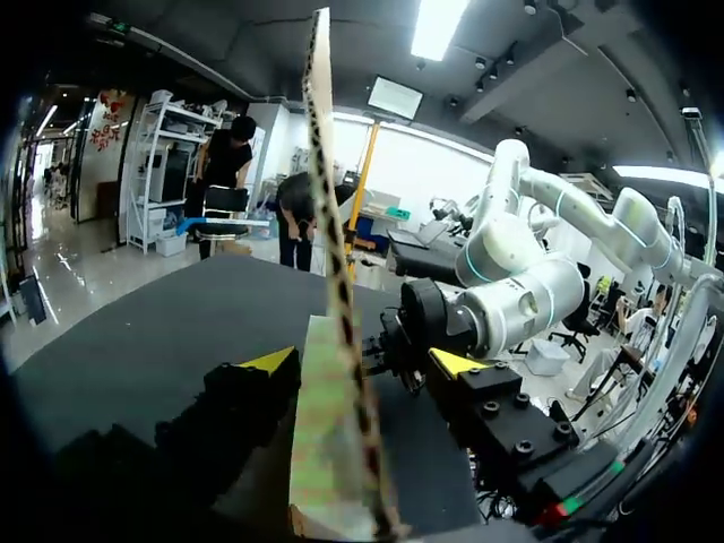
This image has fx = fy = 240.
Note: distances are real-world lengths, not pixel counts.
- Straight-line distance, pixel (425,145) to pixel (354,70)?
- Best guess: 82.2 in.
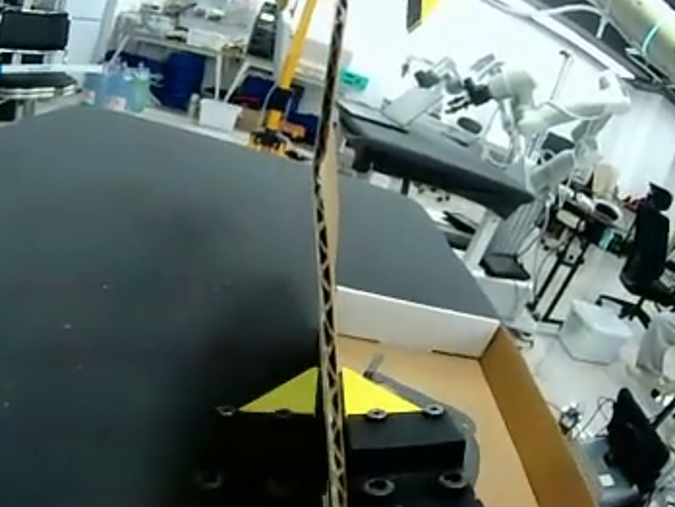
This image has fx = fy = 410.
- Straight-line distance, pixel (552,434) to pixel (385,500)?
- Best guess: 7.9 in.
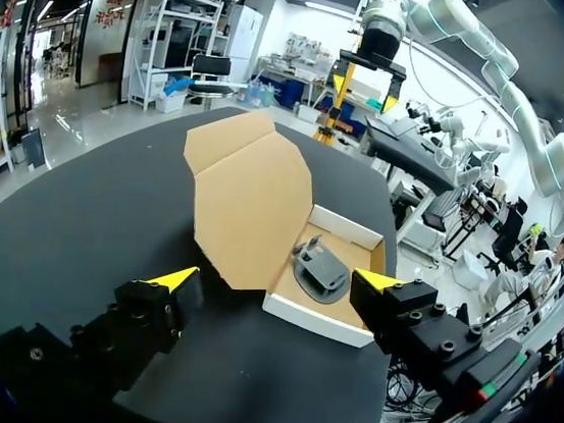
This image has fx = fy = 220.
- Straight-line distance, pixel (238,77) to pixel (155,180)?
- Best guess: 173.9 in.
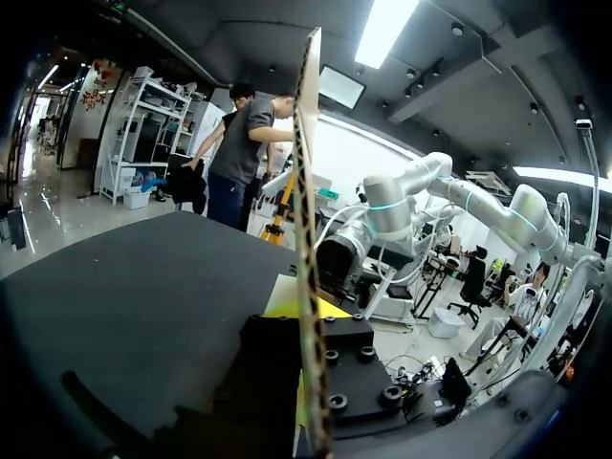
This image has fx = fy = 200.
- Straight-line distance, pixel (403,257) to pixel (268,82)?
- Best guess: 187.4 in.
